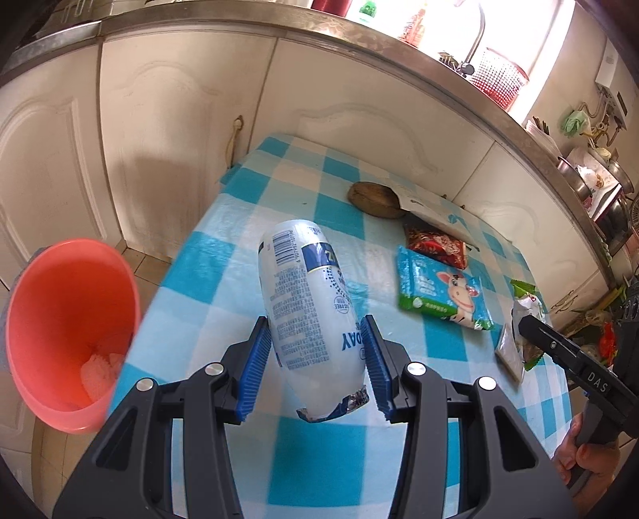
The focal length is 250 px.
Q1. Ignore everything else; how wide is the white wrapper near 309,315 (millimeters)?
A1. 39

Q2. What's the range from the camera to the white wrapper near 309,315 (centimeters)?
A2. 9.9

